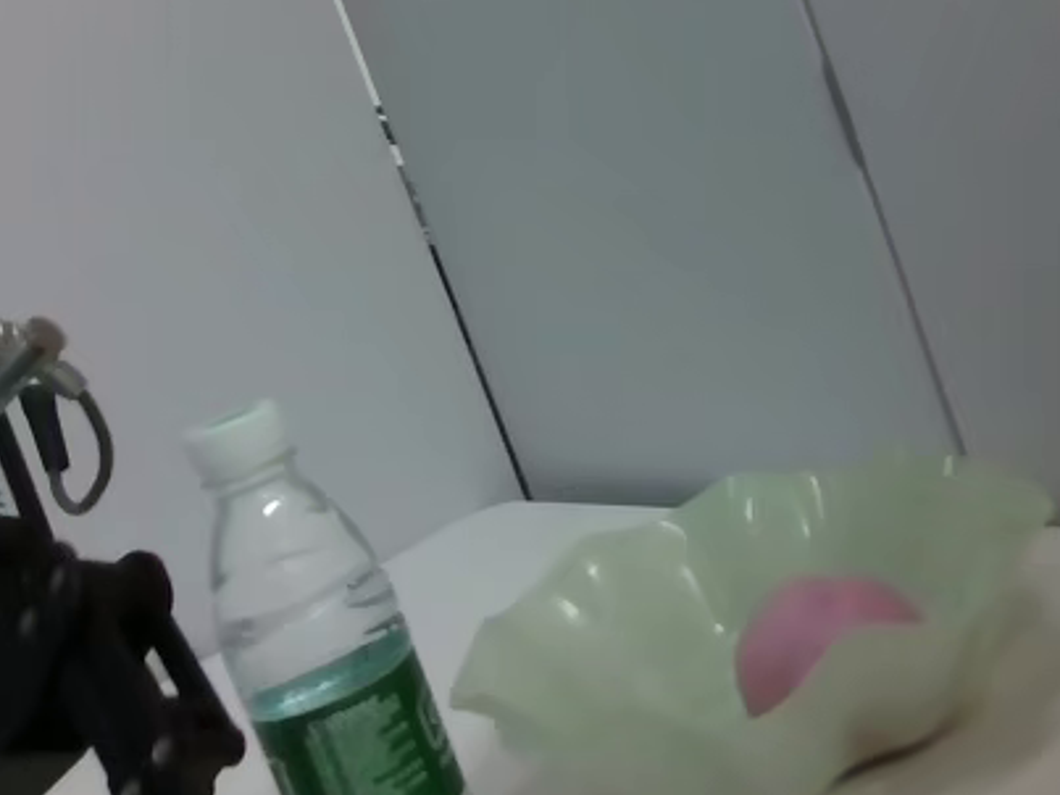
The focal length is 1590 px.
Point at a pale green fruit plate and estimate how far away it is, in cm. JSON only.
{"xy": [787, 646], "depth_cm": 51.5}
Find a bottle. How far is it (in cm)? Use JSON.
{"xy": [330, 714], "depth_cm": 51.6}
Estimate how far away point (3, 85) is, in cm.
89.2
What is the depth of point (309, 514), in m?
0.530
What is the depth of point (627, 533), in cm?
65.8
